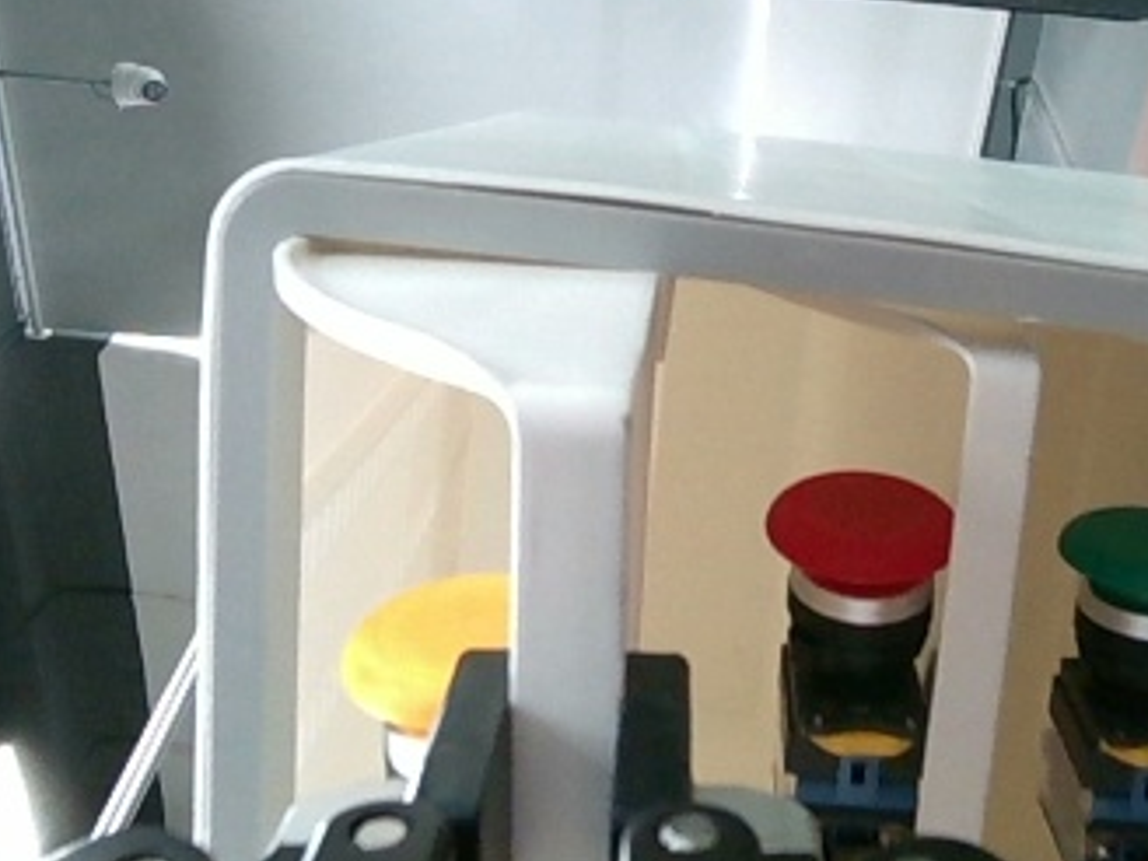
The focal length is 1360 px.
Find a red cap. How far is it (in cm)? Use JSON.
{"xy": [866, 533], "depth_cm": 27.7}
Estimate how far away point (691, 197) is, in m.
0.212
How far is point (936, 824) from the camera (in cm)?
24.9
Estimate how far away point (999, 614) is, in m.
0.245
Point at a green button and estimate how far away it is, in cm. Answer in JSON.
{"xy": [1146, 558], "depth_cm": 29.7}
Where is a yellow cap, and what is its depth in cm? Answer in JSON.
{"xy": [400, 656], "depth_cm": 24.2}
